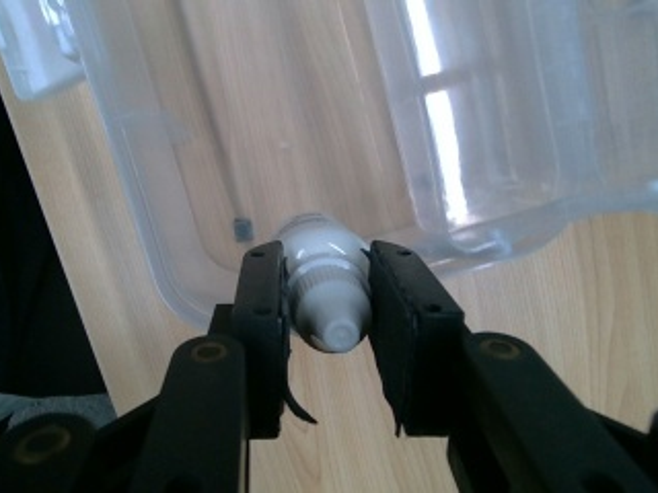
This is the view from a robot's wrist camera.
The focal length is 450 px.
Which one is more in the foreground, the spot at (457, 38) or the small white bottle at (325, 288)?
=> The small white bottle at (325, 288)
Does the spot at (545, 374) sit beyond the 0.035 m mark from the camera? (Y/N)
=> Y
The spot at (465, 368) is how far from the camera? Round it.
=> 0.07 m
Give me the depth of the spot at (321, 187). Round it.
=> 0.29 m
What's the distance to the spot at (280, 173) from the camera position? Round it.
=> 0.28 m
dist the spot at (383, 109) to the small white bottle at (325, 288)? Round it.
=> 0.22 m
